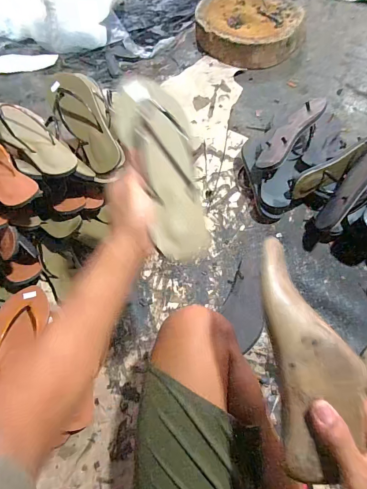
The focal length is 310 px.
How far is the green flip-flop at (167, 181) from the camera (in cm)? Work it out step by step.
Edges: (134, 77), (196, 258)
True size ≈ 23.8 cm
Size in pixels = √((196 − 134)² + (258 − 77)²) = 191 px
Depth = focal length × true size ÷ size in pixels = 310 × 23.8 ÷ 191 = 38.6 cm
